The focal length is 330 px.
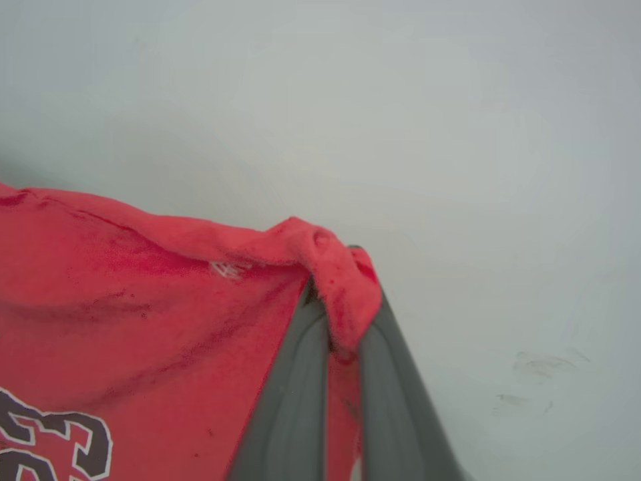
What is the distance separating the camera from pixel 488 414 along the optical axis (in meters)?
0.562

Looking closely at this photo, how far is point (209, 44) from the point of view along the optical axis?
1.371 ft

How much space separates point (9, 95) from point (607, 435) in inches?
46.88

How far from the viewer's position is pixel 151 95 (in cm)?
48.3

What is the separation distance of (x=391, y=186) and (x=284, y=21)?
23.1 cm

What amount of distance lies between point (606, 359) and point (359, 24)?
0.550 meters

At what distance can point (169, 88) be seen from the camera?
46.8cm

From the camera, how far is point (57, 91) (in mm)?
545

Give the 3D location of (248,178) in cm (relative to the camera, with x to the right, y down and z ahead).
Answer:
(-10.8, -9.3, 49.4)

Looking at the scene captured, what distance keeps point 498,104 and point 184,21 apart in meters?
0.392

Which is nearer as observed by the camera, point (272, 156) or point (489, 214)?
point (489, 214)

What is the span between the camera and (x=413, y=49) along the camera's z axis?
1.103ft

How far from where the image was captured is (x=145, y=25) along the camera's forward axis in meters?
0.434

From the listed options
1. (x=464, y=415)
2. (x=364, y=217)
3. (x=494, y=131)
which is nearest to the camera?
(x=494, y=131)

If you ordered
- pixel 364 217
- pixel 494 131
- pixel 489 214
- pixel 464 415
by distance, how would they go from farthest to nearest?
pixel 464 415
pixel 364 217
pixel 489 214
pixel 494 131

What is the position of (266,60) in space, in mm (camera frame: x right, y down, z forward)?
(-66, -221, 402)

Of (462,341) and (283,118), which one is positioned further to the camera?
(462,341)

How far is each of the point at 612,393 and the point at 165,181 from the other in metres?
0.774

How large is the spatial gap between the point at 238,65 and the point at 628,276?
55.1 centimetres

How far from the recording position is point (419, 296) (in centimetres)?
49.2

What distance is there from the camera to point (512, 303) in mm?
443

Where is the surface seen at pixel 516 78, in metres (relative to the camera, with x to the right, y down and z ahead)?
(0.193, -0.160, 0.308)

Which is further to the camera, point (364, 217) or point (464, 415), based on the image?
point (464, 415)
